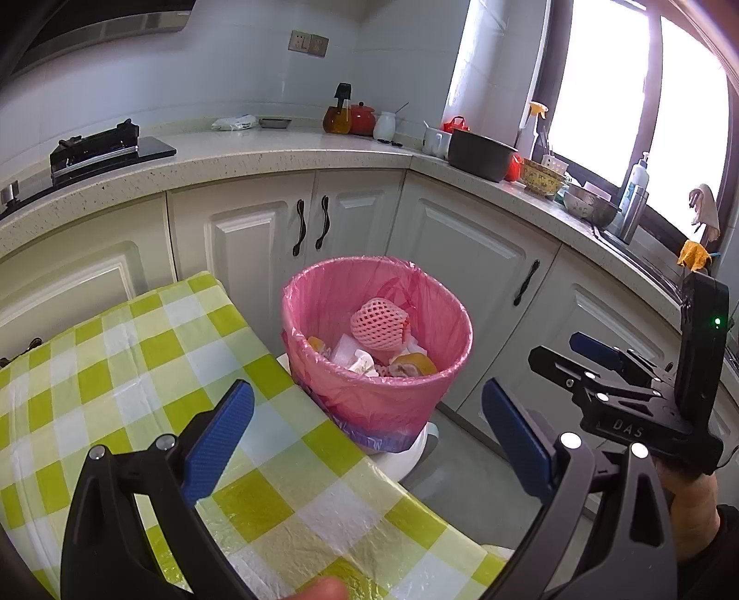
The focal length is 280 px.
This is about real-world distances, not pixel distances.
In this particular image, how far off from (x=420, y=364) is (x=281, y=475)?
23.1 cm

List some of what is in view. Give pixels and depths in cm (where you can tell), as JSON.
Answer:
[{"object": "pink foam net", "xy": [379, 323]}, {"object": "table", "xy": [139, 393], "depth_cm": 23.9}]

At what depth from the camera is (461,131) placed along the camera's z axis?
0.576 m

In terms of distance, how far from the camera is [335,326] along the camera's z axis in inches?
18.79

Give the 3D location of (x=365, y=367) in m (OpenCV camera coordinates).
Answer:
(-0.004, 0.080, 0.356)

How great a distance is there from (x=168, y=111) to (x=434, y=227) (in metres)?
0.908

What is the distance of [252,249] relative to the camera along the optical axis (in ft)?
1.694

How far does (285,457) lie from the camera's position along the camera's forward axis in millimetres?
241

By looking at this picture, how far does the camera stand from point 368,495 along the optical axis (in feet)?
0.747

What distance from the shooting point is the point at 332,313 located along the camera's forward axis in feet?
1.512

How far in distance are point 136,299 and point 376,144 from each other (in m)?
0.722

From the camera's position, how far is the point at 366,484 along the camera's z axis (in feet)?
0.776

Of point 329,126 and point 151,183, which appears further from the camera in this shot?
point 329,126

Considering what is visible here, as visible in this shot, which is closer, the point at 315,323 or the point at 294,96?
the point at 315,323

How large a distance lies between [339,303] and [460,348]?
206 millimetres

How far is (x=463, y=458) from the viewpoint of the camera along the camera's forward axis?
859mm

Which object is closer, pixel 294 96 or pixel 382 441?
pixel 382 441

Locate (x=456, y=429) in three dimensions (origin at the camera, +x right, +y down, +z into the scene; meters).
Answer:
(0.329, 0.468, 0.952)
